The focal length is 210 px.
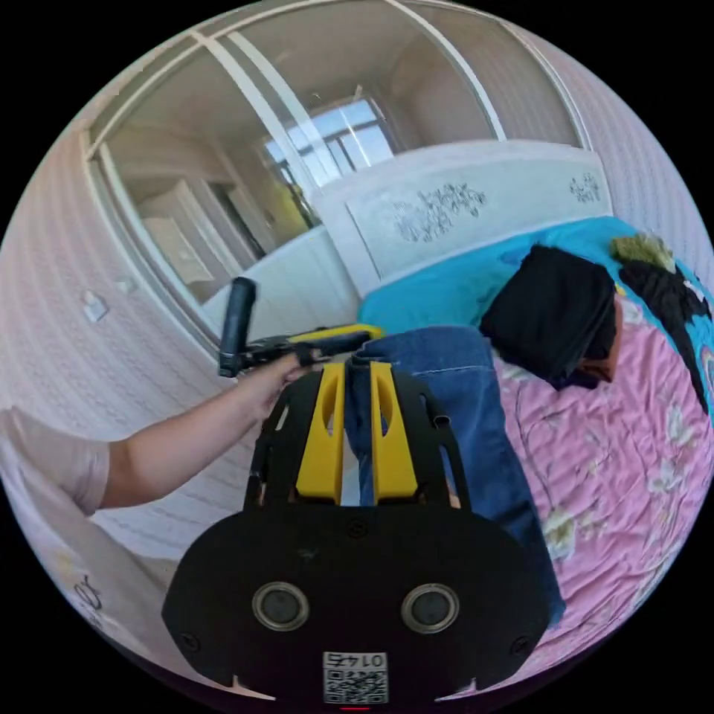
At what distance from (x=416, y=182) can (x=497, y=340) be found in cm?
79.8

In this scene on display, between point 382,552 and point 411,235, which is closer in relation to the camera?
point 382,552

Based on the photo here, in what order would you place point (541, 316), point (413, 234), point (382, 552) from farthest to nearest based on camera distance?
point (413, 234) > point (541, 316) > point (382, 552)

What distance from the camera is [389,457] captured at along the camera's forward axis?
2.70 inches

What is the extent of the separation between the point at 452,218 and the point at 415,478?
113.3 centimetres

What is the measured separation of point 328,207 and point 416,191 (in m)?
0.409

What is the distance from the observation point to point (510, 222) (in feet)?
2.538

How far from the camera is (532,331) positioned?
0.368 metres

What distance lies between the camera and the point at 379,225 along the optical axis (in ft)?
2.717

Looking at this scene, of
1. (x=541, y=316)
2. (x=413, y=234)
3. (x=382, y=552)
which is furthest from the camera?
(x=413, y=234)

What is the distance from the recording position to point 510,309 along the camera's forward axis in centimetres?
41.4

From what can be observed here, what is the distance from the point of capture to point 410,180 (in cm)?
69.7

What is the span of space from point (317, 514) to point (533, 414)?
1.556 feet

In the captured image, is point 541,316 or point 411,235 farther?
point 411,235

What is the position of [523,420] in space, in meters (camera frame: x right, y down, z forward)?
(0.341, 0.113, 0.336)

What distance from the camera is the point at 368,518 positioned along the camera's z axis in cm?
4.7

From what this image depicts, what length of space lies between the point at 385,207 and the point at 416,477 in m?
1.035

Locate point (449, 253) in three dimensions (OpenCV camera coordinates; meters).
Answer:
(0.465, -0.558, 0.899)

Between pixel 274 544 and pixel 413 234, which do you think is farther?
pixel 413 234

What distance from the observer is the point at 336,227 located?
82.6cm

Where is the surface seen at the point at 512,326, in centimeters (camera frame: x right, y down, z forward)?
(37.0, -9.2, 41.1)

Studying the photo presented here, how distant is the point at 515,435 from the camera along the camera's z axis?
33.0 centimetres
